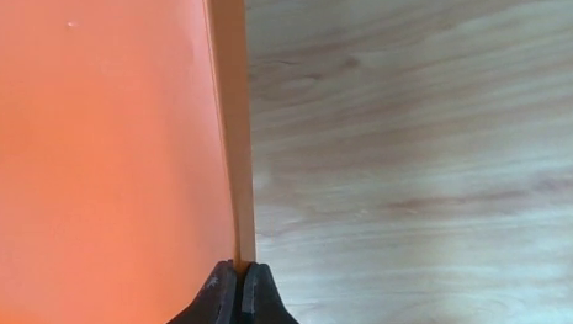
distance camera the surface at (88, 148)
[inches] It's 6.9 in away.
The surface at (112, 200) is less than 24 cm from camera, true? yes
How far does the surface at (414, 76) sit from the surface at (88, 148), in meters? About 0.272 m, straight-line.
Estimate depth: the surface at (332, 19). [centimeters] Around 40.9 cm.
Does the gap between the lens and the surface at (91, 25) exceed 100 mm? yes
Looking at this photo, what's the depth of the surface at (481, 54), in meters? Roughly 0.376 m.
